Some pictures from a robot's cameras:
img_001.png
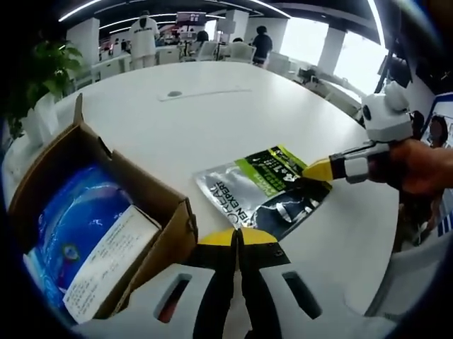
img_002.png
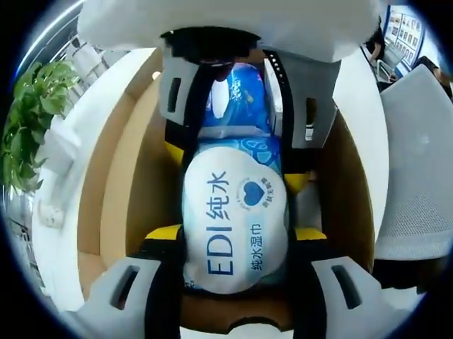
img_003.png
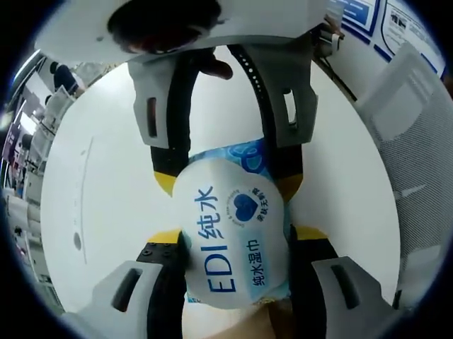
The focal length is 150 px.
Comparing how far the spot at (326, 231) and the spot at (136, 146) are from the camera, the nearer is the spot at (326, 231).
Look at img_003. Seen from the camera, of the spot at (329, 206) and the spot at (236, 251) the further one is the spot at (329, 206).
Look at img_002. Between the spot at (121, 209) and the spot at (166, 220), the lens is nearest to the spot at (121, 209).
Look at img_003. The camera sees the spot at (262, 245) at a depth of 7.9 centimetres.
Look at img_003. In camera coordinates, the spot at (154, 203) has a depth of 16.8 centimetres.
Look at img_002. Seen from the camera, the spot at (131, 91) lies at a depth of 21.6 centimetres.
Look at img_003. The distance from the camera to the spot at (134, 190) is 17.7 centimetres.
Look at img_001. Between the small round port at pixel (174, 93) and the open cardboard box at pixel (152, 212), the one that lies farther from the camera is the small round port.
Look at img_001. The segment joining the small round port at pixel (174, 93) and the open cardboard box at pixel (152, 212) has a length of 36.5 centimetres.
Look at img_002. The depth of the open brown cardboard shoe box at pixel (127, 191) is 8.1 centimetres.
